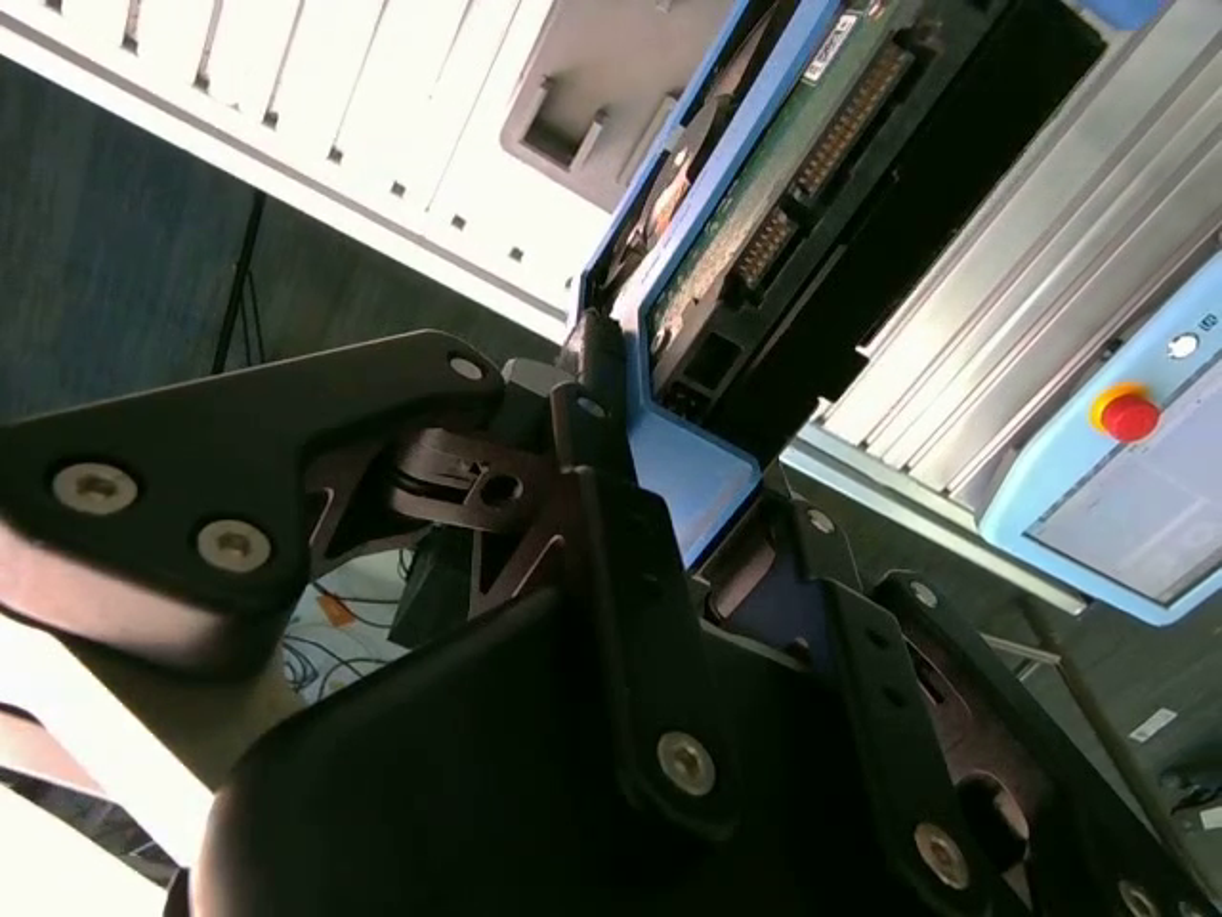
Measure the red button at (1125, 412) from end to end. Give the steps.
Actual span ≈ 3.0 cm
Edge pixels: (1112, 399), (1147, 434)
Span in the image = √((1147 − 1112)² + (434 − 399)²) = 49 px
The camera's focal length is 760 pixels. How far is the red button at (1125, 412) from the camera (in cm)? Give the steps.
Depth = focal length × actual span ÷ span in the image = 760 × 3.0 ÷ 49 = 46.5 cm
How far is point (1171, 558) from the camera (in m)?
0.549
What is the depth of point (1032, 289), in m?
0.476
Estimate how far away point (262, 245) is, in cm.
127.2
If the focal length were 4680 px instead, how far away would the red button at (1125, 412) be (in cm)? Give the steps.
Depth = focal length × actual span ÷ span in the image = 4680 × 3.0 ÷ 49 = 286.5 cm
